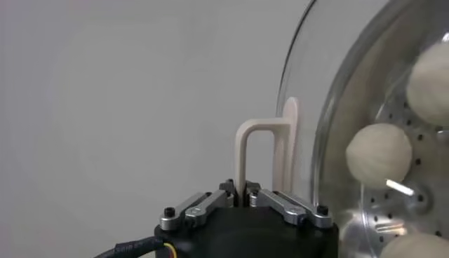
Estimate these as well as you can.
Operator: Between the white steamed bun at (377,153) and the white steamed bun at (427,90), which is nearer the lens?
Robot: That's the white steamed bun at (427,90).
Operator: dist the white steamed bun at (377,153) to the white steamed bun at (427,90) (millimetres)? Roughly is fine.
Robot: roughly 85 mm
